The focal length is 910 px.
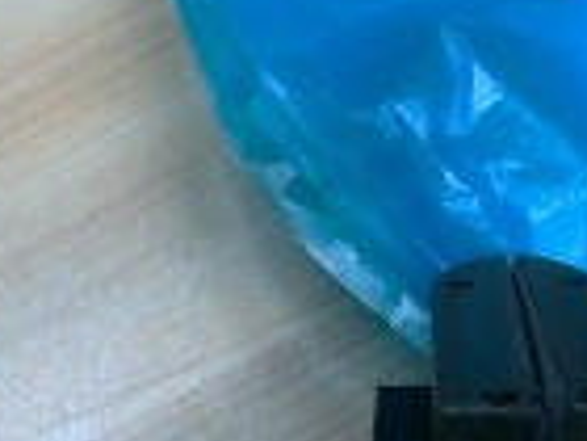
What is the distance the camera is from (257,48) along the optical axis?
0.431 ft

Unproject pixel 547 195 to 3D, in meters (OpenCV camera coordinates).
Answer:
(0.033, -0.003, 0.117)

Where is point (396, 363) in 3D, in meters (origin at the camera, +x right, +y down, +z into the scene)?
(0.014, 0.019, 0.118)

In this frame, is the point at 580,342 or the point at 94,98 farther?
the point at 94,98

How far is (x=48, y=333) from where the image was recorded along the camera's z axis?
128 millimetres

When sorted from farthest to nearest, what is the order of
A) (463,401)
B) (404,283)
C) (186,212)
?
(186,212) → (404,283) → (463,401)

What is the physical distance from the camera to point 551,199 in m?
0.116

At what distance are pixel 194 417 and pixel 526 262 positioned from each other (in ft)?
0.160

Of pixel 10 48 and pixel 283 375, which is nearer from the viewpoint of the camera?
pixel 283 375

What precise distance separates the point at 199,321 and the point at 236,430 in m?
0.016

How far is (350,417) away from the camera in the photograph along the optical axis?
0.122 m

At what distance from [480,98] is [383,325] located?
33 mm

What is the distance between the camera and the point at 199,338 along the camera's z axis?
12.7cm

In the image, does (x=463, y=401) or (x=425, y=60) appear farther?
(x=425, y=60)

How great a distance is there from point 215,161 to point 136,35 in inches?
1.05

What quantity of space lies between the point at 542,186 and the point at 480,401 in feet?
0.155

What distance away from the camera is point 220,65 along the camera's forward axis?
13.3cm

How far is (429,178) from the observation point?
118 mm

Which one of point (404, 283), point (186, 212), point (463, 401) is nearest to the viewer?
point (463, 401)

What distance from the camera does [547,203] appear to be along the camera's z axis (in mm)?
116

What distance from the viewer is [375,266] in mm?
111

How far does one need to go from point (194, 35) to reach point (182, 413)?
0.055 metres

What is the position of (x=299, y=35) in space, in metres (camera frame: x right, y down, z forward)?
(0.001, -0.026, 0.133)
